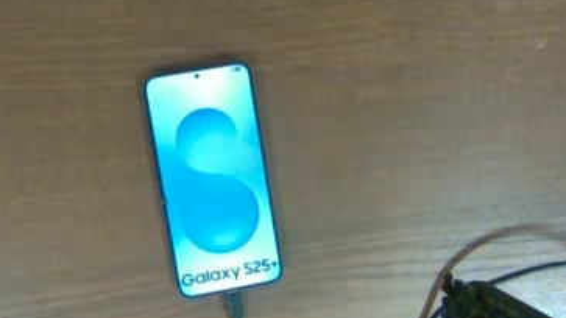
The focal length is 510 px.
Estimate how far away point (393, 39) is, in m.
0.375
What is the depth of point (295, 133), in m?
0.370
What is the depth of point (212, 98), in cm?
35.3
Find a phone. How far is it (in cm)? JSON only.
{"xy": [200, 100], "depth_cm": 35.3}
